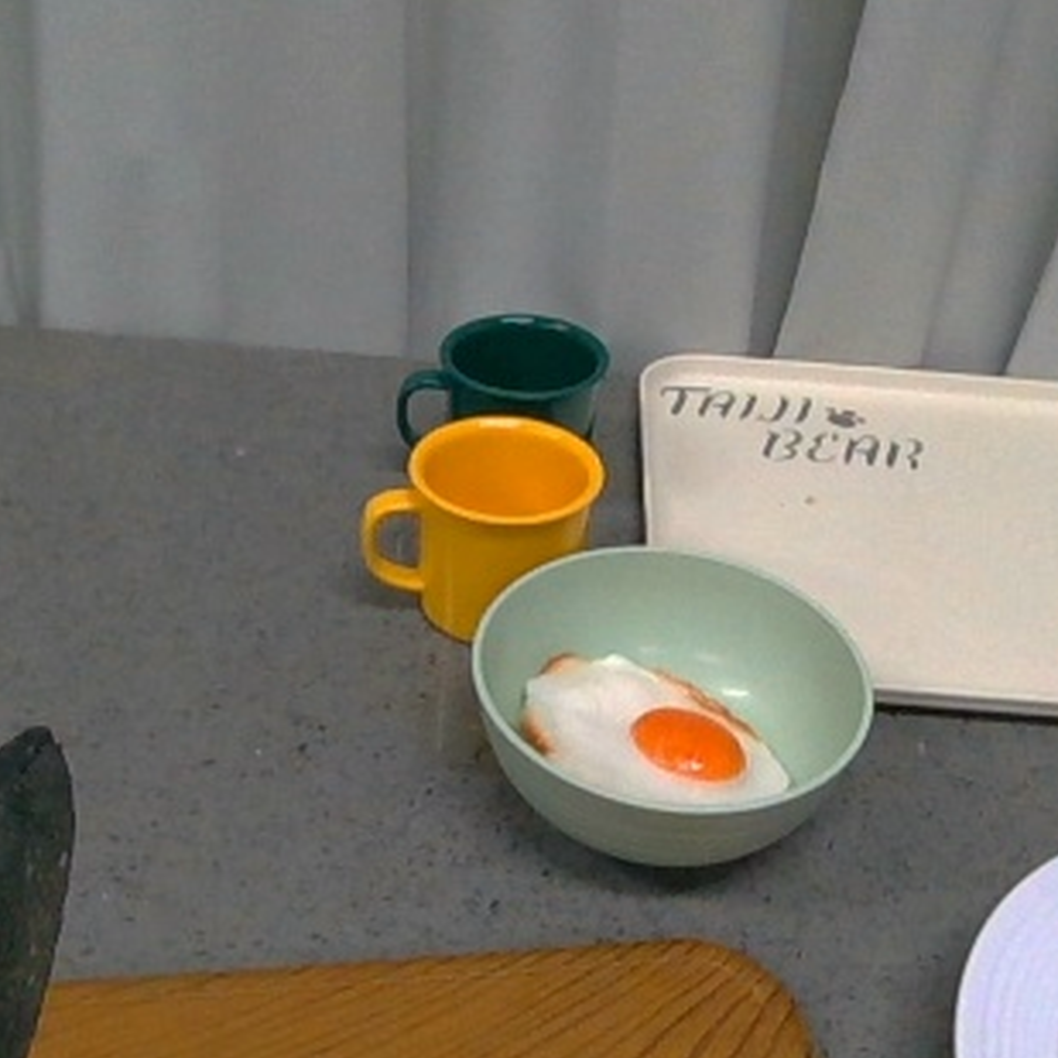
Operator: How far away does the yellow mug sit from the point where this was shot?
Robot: 575 mm
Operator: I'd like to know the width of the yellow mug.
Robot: 92 mm
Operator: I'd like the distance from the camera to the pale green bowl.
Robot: 515 mm
